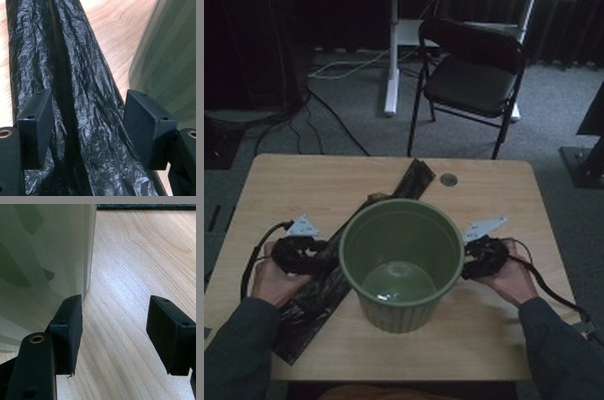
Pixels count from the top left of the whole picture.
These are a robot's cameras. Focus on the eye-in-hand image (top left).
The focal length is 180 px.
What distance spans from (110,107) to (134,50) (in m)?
0.09

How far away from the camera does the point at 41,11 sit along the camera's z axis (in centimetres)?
17.8

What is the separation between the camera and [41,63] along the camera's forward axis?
0.515 feet

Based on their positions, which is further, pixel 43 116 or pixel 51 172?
pixel 51 172

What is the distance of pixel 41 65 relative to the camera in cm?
15.6

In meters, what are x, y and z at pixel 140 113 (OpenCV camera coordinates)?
(0.020, 0.008, 0.090)

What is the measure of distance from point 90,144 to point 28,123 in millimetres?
98

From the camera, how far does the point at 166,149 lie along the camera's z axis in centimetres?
8.0

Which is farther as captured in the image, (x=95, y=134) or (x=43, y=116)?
(x=95, y=134)

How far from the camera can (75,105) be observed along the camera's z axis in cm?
17.2

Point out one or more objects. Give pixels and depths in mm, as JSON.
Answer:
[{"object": "black bag", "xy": [63, 73], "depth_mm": 176}]

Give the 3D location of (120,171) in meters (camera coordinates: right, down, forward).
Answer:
(0.019, 0.062, 0.155)

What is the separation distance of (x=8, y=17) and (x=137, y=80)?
14.7 centimetres

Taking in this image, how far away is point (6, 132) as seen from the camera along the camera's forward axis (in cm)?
6.7

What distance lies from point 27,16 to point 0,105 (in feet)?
0.30

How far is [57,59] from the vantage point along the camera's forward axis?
172 mm

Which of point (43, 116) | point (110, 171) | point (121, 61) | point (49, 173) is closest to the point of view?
point (43, 116)

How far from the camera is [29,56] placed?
153 millimetres
